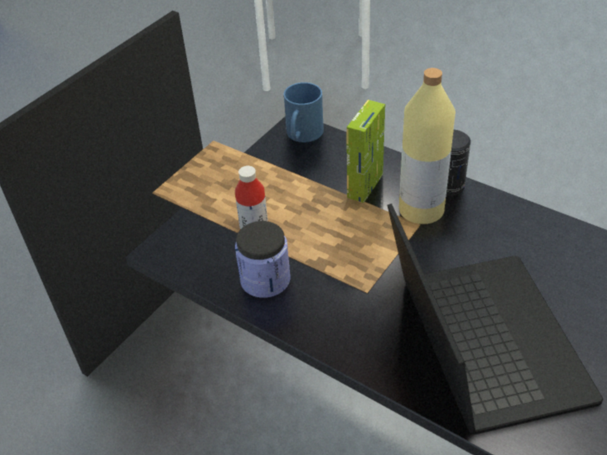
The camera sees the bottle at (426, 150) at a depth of 1.32 m.
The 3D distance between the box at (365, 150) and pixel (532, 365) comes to 0.49 m.
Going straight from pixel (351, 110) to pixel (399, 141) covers 0.25 m.
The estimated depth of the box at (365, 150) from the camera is 1.41 m.
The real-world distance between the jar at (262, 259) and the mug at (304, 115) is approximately 0.44 m.
